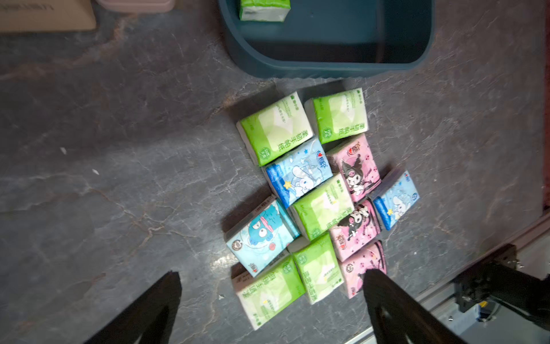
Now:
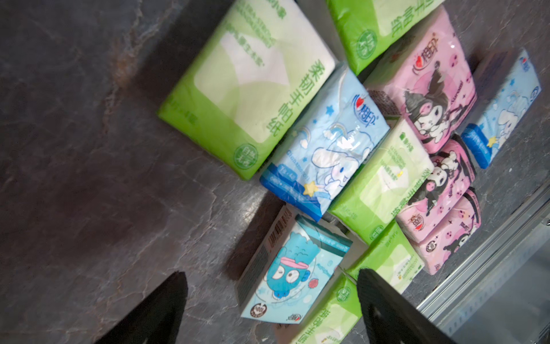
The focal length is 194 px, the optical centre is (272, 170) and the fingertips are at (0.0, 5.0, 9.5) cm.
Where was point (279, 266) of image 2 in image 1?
[258, 221]
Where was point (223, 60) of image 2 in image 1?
[271, 114]
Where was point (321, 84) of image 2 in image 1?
[305, 140]
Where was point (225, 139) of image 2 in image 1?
[260, 142]
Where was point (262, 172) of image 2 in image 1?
[268, 165]
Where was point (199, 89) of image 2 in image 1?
[259, 119]
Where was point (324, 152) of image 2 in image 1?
[298, 169]
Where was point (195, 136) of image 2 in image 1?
[250, 135]
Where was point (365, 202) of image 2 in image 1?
[313, 208]
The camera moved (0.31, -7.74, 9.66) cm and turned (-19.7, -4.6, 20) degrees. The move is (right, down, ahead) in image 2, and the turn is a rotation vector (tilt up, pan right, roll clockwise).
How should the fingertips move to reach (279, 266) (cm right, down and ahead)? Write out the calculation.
In image 1: (258, 221)
Lens distortion: small
With the camera's turn undone = (258, 221) rotated by (19.7, 4.6, -20) degrees = (280, 153)
Parallax in y = 153 − 266 = -113 px
Pixels from centre = 153 − 170 = -17 px
Depth = (focal length × move down − pixels from centre × move ahead) / parallax = (194 × (-7.74) − (-17) × 9.66) / (-113) = (-1501.56 − (-164.22)) / (-113) = -1337.34 / (-113) = 11.8 cm
Right of the camera ≈ 0.4 cm
Down from the camera ≈ 5.5 cm
From the fingertips = (right, down, depth) − fingertips = (0.4, 5.5, 11.8) − (0.0, 5.0, 9.5) = (0.4, 0.5, 2.3) cm
Between the fingers? no
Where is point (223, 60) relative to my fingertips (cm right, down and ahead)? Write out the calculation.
In image 1: (271, 114)
Lens distortion: small, but non-square pixels can throw off triangulation
Depth ≈ 7.9 cm
Right of the camera ≈ -2.0 cm
Down from the camera ≈ -4.2 cm
From the fingertips = (right, down, depth) − fingertips = (-2.0, -4.2, 7.9) − (0.0, 5.0, 9.5) = (-2.0, -9.2, -1.6) cm
Between the fingers? no
